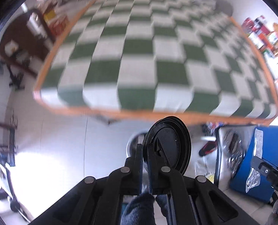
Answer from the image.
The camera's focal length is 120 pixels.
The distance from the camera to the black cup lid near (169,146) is 137 mm.
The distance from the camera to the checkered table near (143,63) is 228 mm.
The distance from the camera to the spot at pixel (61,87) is 215 mm.
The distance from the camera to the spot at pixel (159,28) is 272 mm.
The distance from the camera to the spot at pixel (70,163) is 839 mm.
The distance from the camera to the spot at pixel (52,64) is 236 mm.
